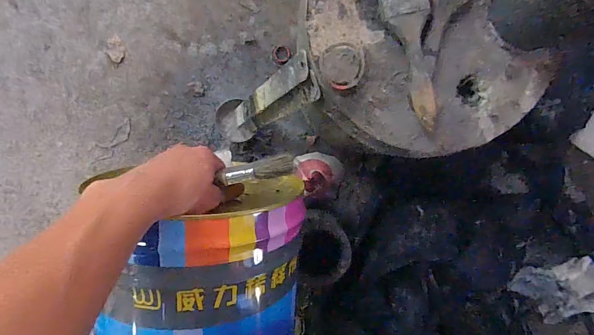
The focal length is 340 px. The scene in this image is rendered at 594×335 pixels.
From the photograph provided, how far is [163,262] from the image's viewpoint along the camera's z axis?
309 mm

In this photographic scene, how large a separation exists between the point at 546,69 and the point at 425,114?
0.141 meters

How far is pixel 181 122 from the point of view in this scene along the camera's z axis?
0.667 meters

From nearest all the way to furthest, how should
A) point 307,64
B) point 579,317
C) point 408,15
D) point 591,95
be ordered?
point 408,15
point 307,64
point 591,95
point 579,317

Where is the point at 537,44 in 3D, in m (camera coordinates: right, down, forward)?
(0.234, -0.120, 0.328)

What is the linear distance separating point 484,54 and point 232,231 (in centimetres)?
30.4

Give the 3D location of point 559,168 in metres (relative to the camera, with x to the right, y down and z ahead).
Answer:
(0.491, 0.002, 0.632)

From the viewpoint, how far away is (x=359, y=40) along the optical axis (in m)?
0.336

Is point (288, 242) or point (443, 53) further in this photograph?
point (288, 242)

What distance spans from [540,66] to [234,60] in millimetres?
507

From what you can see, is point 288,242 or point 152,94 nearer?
point 288,242

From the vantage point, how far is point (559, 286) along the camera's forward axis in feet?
2.195

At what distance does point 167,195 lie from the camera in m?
0.276

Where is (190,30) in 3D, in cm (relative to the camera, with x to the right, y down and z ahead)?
(-20.7, -26.7, 65.6)

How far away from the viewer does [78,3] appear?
644mm

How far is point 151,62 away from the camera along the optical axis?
0.659 m

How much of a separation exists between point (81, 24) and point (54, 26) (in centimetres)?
4.9

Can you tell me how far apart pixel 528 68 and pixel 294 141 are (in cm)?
41.5

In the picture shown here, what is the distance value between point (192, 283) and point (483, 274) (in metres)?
0.582

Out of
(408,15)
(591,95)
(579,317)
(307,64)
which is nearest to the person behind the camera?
(408,15)

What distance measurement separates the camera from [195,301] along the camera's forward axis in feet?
1.057

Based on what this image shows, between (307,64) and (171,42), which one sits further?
(171,42)

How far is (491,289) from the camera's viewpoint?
65.4 cm
